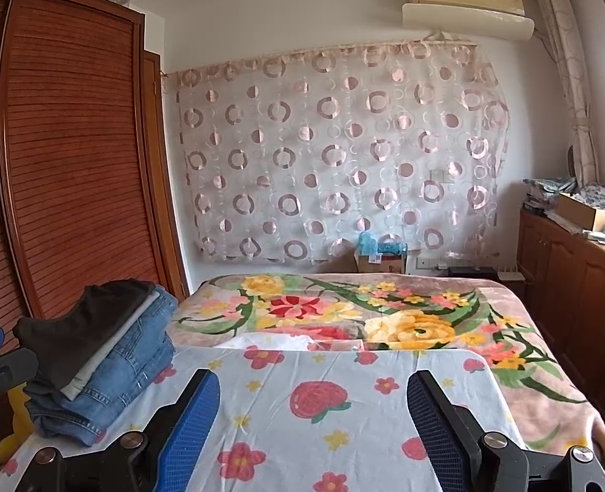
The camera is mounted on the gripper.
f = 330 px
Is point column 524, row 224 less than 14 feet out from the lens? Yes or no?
Yes.
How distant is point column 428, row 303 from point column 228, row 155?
Around 5.4 feet.
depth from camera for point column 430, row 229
The depth is 6.8 feet.
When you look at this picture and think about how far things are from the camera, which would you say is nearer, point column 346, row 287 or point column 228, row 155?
Point column 346, row 287 is nearer.
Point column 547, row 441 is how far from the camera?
I'd say 1.6 feet.
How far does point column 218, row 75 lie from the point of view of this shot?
Maybe 6.8 feet.
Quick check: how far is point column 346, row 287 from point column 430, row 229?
Close to 3.0 feet.
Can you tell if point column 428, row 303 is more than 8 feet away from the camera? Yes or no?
No.
